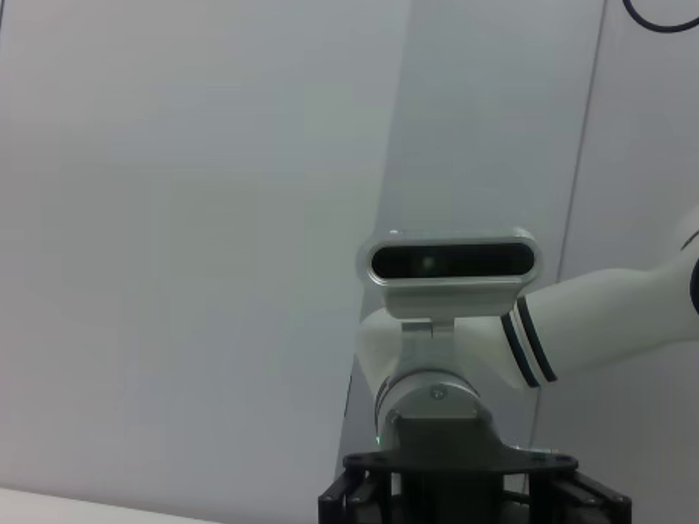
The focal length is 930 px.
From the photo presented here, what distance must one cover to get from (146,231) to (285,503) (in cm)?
29.3

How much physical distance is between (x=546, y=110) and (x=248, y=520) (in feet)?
2.756

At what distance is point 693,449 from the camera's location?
154.2cm

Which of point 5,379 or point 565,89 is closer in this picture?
point 5,379

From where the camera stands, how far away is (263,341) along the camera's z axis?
2.890 ft

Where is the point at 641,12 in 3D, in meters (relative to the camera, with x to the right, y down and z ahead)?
(0.441, -0.379, 1.452)

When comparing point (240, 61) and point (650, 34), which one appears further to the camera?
point (650, 34)

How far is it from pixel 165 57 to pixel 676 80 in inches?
35.76

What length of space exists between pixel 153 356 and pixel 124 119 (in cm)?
22.6

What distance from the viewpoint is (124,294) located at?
2.868ft

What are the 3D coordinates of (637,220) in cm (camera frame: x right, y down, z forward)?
(44.4, -6.4, 148.3)

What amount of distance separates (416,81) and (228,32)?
2.065 feet

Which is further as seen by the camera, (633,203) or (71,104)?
(633,203)

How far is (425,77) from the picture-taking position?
1.445m

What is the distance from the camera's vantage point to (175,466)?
890 millimetres

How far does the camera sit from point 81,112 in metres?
0.858

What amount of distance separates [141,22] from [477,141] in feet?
2.350

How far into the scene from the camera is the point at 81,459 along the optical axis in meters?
0.887

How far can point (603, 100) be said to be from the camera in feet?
4.795

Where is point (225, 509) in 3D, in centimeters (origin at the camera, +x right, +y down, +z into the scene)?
(-11.9, 23.9, 89.4)

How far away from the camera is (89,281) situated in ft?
2.860
